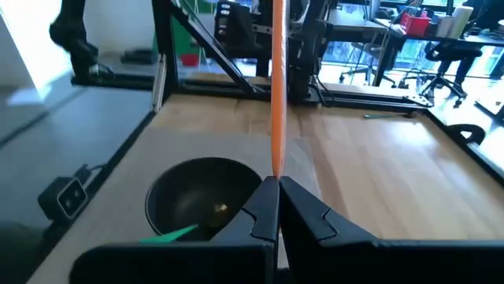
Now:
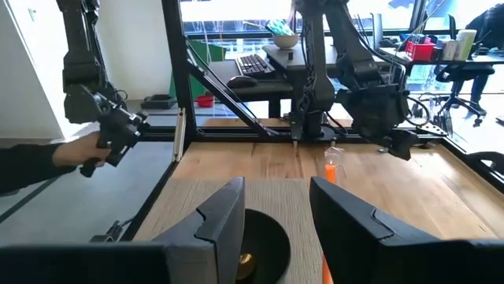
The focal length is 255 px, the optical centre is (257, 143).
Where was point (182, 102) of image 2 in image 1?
[162, 48]
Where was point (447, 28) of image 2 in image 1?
[444, 4]
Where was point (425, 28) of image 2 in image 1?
[423, 2]
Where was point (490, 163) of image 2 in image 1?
[469, 135]
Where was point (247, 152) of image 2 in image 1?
[230, 108]
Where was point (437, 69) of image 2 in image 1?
[428, 48]
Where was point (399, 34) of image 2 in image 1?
[396, 5]
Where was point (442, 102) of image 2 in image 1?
[428, 81]
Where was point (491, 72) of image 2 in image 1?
[478, 54]
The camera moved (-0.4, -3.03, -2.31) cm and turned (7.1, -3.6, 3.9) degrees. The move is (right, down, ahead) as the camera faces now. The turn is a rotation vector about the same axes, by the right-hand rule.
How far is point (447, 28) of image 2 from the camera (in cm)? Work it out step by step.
Match in image 1: (444, 4)
Lens distortion: small
With the camera's turn undone = (444, 4) rotated by (-7.1, 3.6, -3.9) degrees = (448, 25)
Shift in y = 25 − 28 = -3 px, too small to triangulate
Depth ≈ 301.4 cm
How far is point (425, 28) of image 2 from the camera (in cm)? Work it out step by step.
Match in image 1: (423, 2)
Lens distortion: small
With the camera's turn undone = (423, 2) rotated by (-7.1, 3.6, -3.9) degrees = (427, 25)
Shift in y = 25 − 28 = -3 px, too small to triangulate
Depth ≈ 310.3 cm
